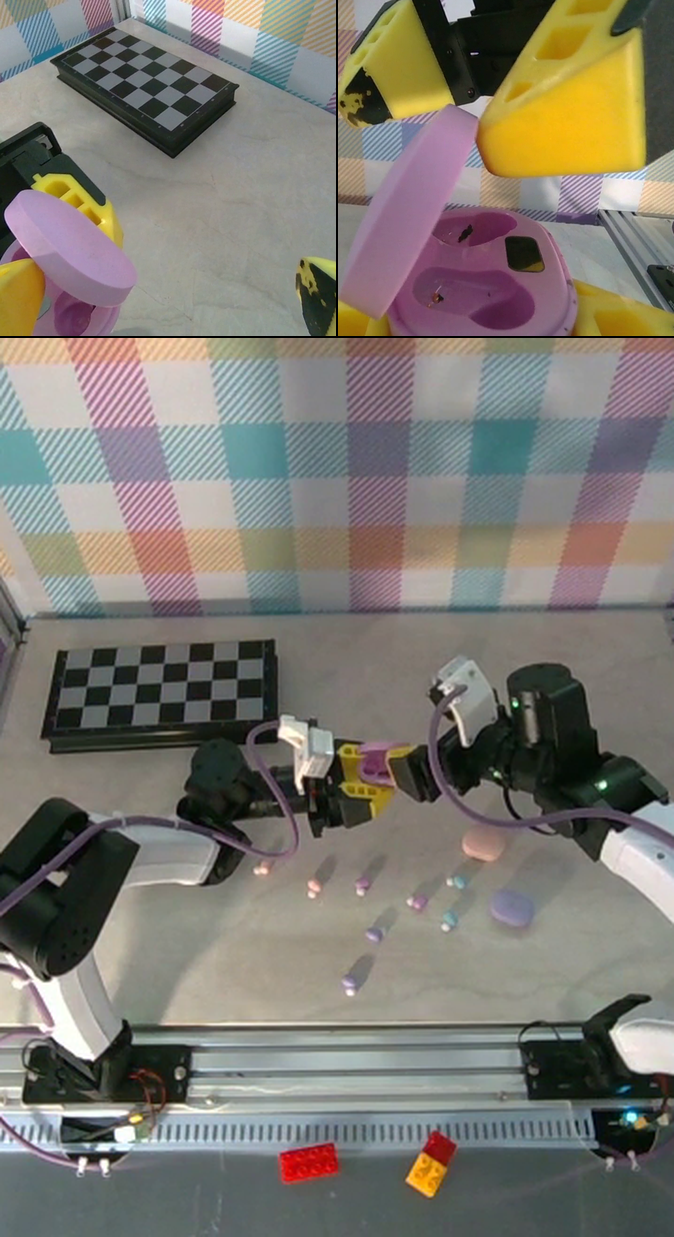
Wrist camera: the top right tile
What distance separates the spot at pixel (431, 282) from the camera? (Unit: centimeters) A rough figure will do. Measured from the camera, the spot at pixel (431, 282) is 7cm away.
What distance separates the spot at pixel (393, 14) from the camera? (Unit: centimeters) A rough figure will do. Measured from the camera, the spot at pixel (393, 14) is 15cm away.
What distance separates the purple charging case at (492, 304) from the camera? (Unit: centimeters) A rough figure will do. Measured from the camera, the purple charging case at (492, 304) is 6cm away.
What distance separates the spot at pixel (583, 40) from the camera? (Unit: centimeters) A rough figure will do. Measured from the camera, the spot at pixel (583, 40) is 7cm away.
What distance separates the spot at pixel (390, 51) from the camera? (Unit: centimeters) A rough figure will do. Measured from the camera, the spot at pixel (390, 51) is 14cm away.
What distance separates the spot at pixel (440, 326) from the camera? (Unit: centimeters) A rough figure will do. Measured from the camera, the spot at pixel (440, 326) is 5cm away.
